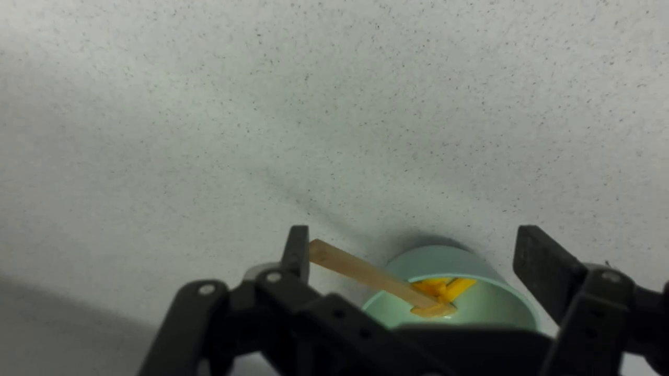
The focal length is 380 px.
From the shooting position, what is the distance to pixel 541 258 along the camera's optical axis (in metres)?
0.137

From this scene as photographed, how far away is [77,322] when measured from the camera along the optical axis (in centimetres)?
50.1

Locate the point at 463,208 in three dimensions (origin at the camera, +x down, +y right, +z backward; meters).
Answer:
(0.019, 0.123, -0.371)

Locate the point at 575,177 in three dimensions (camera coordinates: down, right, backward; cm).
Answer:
(-1.0, 21.4, -34.4)

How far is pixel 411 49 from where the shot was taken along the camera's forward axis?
297mm

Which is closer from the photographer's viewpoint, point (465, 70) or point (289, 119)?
point (465, 70)

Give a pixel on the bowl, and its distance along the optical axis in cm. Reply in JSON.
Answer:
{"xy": [444, 258], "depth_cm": 33.5}

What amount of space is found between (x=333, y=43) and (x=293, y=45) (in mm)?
31

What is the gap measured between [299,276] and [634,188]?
0.357 meters

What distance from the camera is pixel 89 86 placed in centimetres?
33.4

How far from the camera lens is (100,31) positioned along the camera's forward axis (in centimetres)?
30.8

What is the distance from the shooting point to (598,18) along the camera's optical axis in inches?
10.88

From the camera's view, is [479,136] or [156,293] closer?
[479,136]

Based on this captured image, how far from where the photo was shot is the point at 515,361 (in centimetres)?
8.5

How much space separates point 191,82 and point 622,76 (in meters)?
0.345

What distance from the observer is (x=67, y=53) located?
1.052ft

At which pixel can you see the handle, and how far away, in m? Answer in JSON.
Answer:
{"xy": [360, 269], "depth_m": 0.242}

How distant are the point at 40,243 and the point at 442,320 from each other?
18.31 inches

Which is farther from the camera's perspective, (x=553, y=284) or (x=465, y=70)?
(x=465, y=70)
